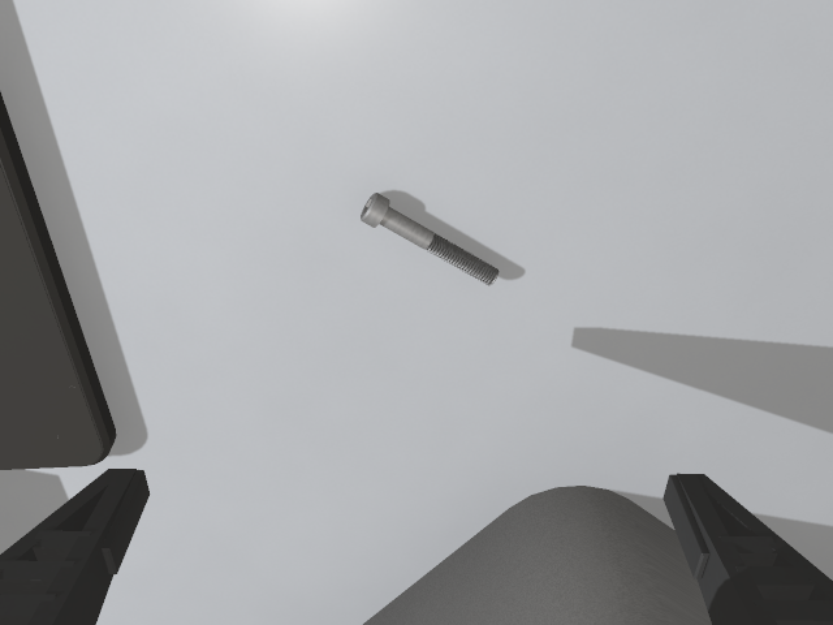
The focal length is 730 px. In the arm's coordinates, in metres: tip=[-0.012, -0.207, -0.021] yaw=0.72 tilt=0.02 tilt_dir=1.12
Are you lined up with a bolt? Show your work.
Bolt: at (424, 238)
Where the gripper would land: (405, 283)
Offset right in the image ≈ 0.004 m
Offset up in the image ≈ 0.015 m
Image right, in the arm's axes = (cos(yaw), sin(yaw)) = (cos(0.72), sin(0.72)) = (0.752, 0.659)
Image up, in the arm's axes = (-sin(yaw), cos(yaw)) = (-0.659, 0.752)
Move = offset right · image right + offset up · image up = 0.004 · (0.752, 0.659) + 0.015 · (-0.659, 0.752) = (-0.007, 0.014) m
Target = tip + move = (-0.012, -0.207) + (-0.007, 0.014) = (-0.019, -0.193) m
Distance to move = √((-0.007)² + 0.014²) = 0.016 m
Lined up (within 0.02 m)? 0.016 < 0.02, so yes
